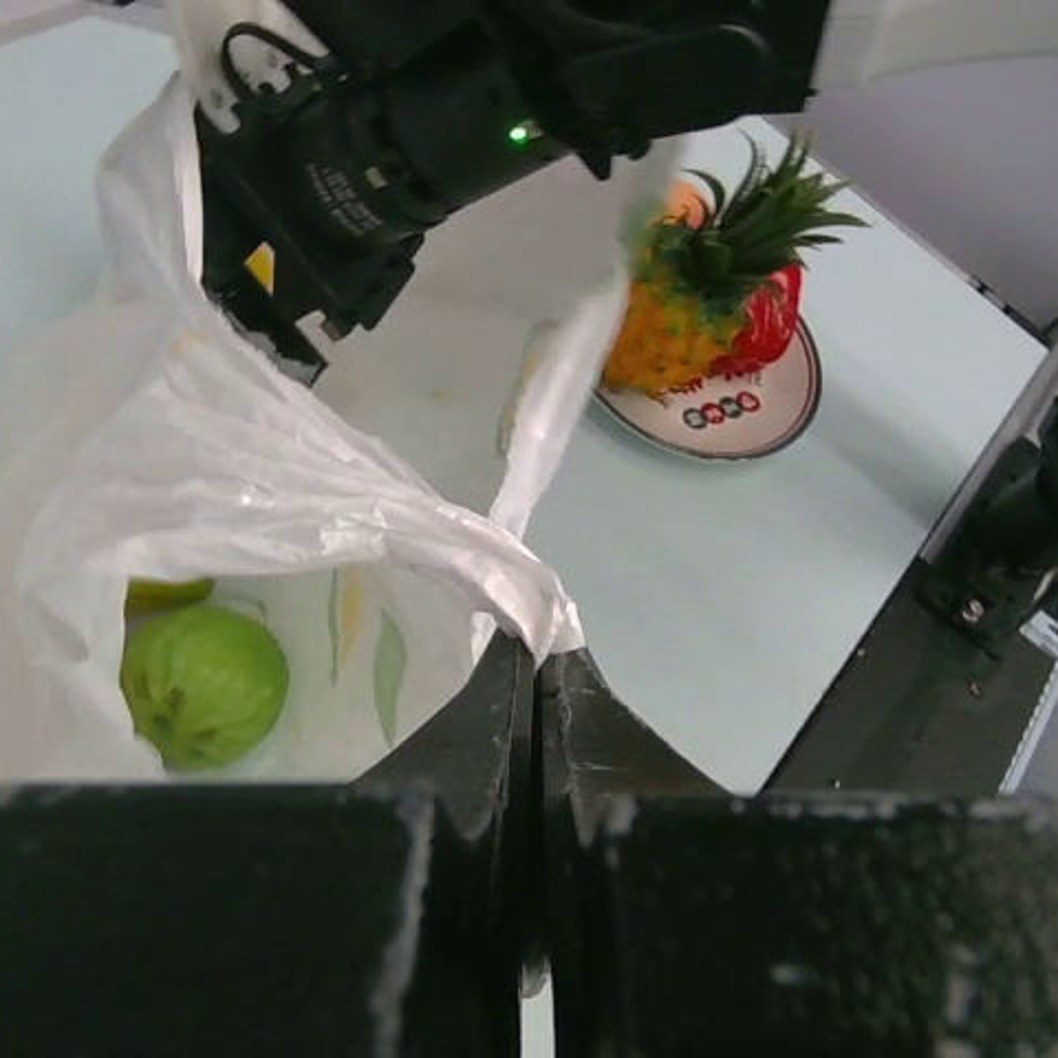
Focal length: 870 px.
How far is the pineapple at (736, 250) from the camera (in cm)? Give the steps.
Actual size ≈ 17.0 cm
Opposite edges: (620, 388), (803, 171)
Apparent size = √((803 − 620)² + (388 − 171)²) = 284 px
Depth = focal length × actual size ÷ apparent size = 870 × 17.0 ÷ 284 = 52.1 cm
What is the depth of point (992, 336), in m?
0.744
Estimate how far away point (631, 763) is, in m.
0.084
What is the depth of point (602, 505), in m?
0.549
